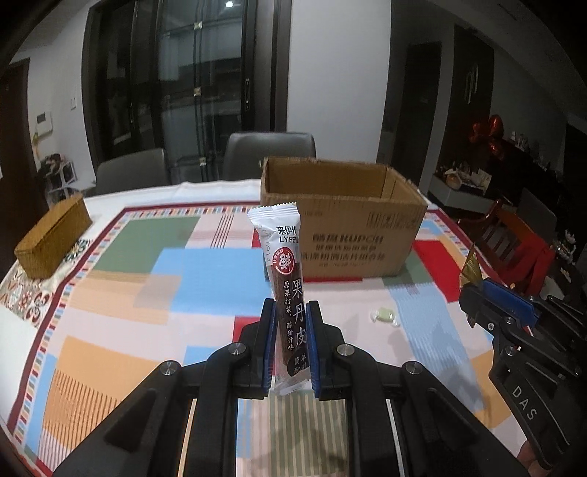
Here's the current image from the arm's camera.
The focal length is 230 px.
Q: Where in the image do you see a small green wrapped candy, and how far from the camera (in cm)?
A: (384, 316), 29.4 cm
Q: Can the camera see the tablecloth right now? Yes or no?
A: yes
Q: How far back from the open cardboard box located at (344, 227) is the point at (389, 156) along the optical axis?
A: 291.1 cm
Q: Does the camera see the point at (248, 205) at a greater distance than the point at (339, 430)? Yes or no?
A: yes
